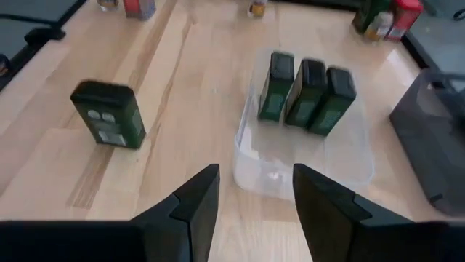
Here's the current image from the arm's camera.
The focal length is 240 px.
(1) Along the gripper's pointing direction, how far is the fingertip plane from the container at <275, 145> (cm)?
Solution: 20.4 cm more.
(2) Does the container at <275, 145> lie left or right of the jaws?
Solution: For the container at <275, 145>, it's right.
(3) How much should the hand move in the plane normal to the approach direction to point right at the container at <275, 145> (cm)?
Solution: Move the gripper 4.7 cm right and 7.8 cm down.
